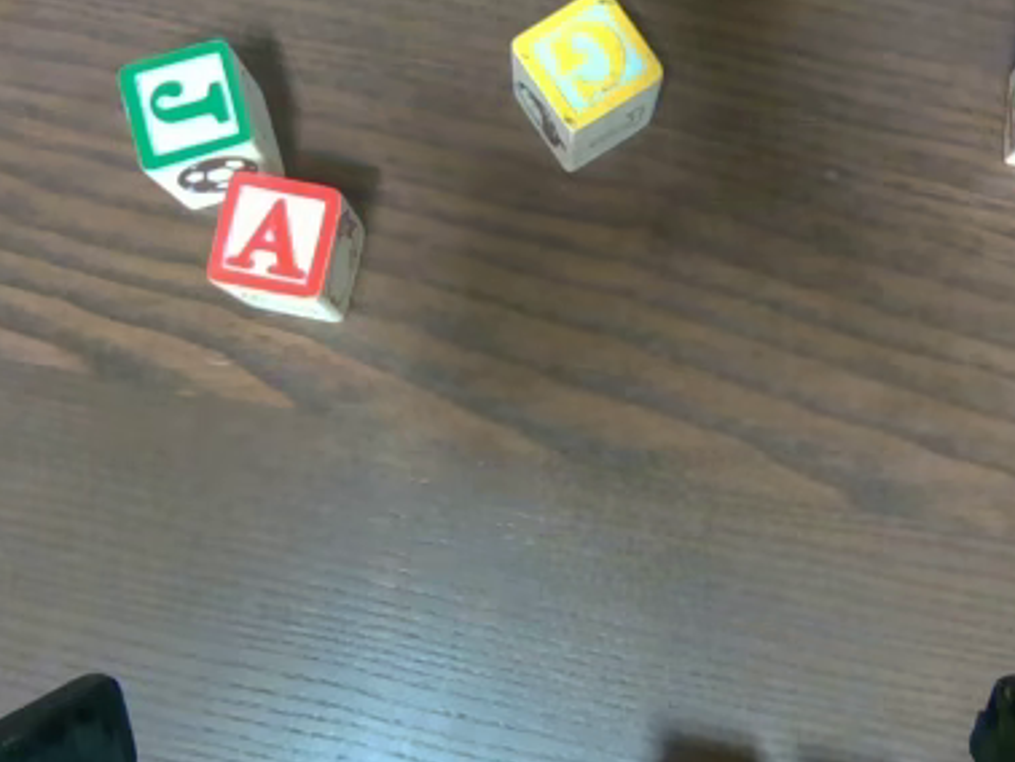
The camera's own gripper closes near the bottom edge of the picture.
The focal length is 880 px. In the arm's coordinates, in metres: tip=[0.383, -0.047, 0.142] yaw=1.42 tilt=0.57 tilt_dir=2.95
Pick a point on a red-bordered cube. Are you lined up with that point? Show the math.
Red-bordered cube: pixel (285, 248)
Spot straight below the gripper: (529, 599)
Error right in the image: about -0.063 m
Error up in the image: about 0.091 m
Image right, in the arm's axes = (cos(yaw), sin(yaw)) = (cos(1.42), sin(1.42)) = (0.150, 0.989)
Image up, in the arm's axes = (-sin(yaw), cos(yaw)) = (-0.989, 0.150)
Move = error right * image right + error up * image up = -0.063 * (0.150, 0.989) + 0.091 * (-0.989, 0.150) = (-0.099, -0.049) m
Target = tip + move = (0.383, -0.047) + (-0.099, -0.049) = (0.284, -0.096) m
Distance to move = sqrt((-0.099)^2 + (-0.049)^2) = 0.110 m
Lined up (within 0.02 m)? 0.110 >= 0.02, so no
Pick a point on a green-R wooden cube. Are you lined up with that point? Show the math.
Green-R wooden cube: pixel (191, 92)
Spot straight below the gripper: (529, 599)
Error right in the image: about -0.090 m
Error up in the image: about 0.132 m
Image right, in the arm's axes = (cos(yaw), sin(yaw)) = (cos(1.42), sin(1.42)) = (0.150, 0.989)
Image up, in the arm's axes = (-sin(yaw), cos(yaw)) = (-0.989, 0.150)
Move = error right * image right + error up * image up = -0.090 * (0.150, 0.989) + 0.132 * (-0.989, 0.150) = (-0.144, -0.069) m
Target = tip + move = (0.383, -0.047) + (-0.144, -0.069) = (0.239, -0.116) m
Distance to move = sqrt((-0.144)^2 + (-0.069)^2) = 0.160 m
Lined up (within 0.02 m)? 0.160 >= 0.02, so no
